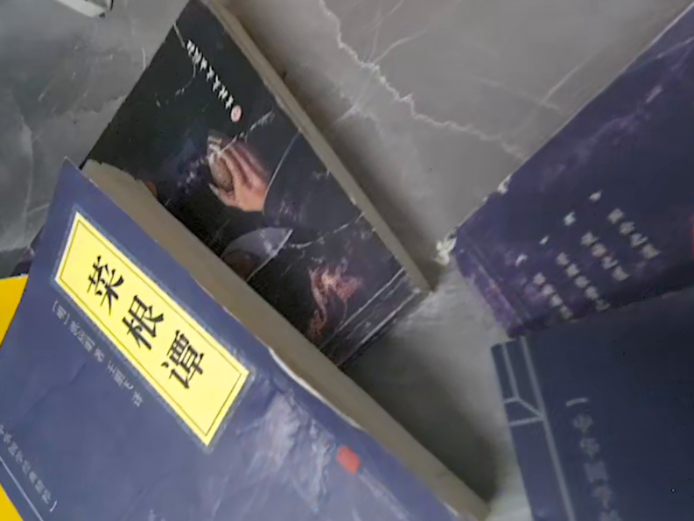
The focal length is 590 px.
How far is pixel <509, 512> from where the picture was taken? Around 7.2 inches
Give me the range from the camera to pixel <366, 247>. Around 7.8 inches
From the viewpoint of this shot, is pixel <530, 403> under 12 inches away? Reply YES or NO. YES
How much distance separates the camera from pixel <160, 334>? Around 8.2 inches
